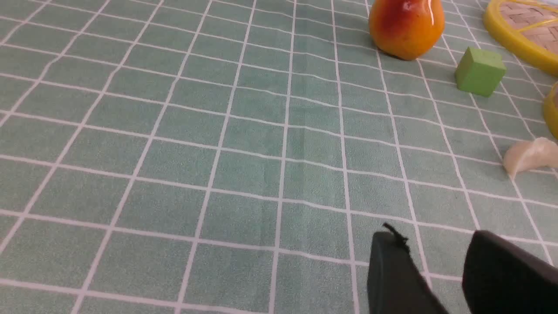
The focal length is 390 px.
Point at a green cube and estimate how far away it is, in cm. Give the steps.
Position in the image: (481, 68)
Endpoints: (474, 93), (486, 50)
Apparent size = √((486 − 474)² + (93 − 50)²) = 45 px
Real size ≈ 4.5 cm
Depth = focal length × real size / apparent size = 390 × 4.5 / 45 = 39.0 cm
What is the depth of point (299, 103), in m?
0.34
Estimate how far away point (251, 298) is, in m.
0.21
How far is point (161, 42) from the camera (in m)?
0.37
